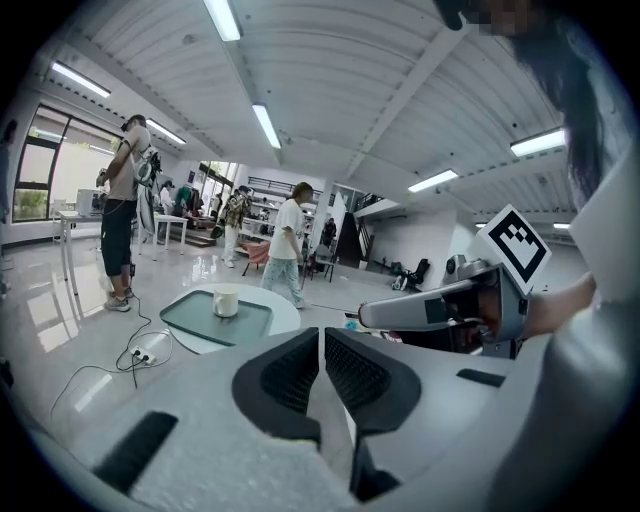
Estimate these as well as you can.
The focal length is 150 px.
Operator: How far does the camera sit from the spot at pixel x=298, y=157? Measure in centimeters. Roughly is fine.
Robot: Around 345 cm.
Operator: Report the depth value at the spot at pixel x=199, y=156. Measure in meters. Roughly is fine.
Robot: Estimated at 3.30 m.
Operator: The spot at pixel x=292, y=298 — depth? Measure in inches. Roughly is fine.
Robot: The camera is 84 in from the spot at pixel x=292, y=298.
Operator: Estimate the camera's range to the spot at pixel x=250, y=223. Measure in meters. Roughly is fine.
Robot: Its depth is about 3.64 m.
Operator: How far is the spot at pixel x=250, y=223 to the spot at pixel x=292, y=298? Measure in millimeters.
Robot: It comes to 2509 mm.
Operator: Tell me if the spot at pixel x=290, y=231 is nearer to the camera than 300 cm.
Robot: yes
